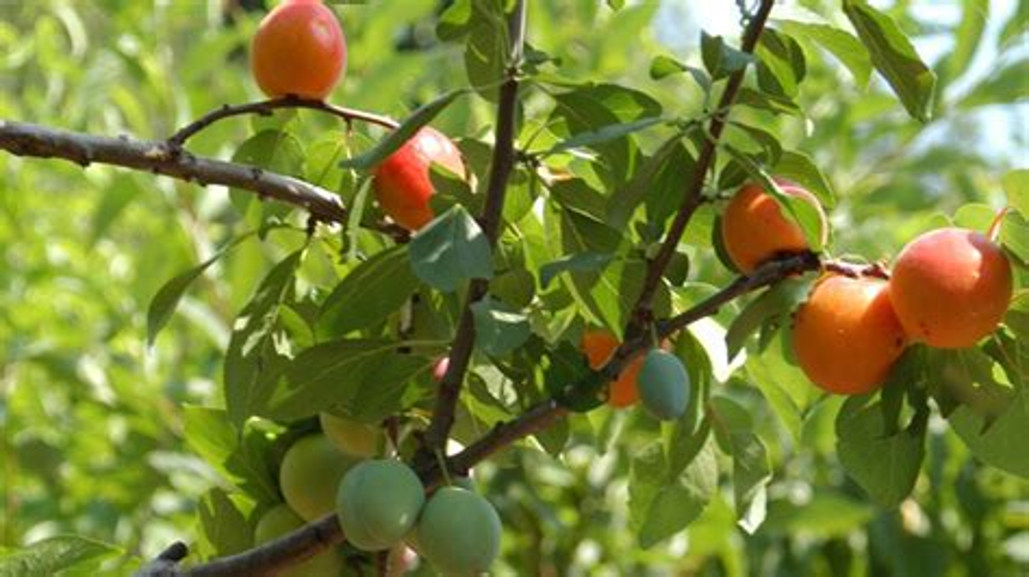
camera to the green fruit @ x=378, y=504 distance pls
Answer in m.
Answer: approximately 0.875 m
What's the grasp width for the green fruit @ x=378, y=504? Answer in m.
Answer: approximately 0.032 m
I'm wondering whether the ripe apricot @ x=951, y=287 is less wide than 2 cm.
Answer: no
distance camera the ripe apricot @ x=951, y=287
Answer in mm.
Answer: approximately 905 mm
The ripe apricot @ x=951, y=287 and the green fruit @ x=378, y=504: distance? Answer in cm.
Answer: approximately 21.7 cm
